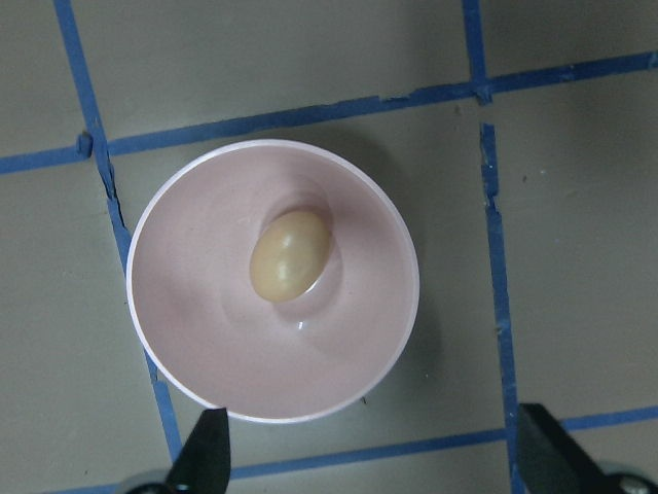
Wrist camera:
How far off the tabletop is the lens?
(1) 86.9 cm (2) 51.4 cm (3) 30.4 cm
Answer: (3) 30.4 cm
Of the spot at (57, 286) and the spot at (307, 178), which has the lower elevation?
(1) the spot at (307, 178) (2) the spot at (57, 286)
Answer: (2) the spot at (57, 286)
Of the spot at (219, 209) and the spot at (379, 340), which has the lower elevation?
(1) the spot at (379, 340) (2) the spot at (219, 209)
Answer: (2) the spot at (219, 209)
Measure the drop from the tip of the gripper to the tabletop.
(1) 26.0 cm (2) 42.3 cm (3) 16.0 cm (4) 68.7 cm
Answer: (3) 16.0 cm
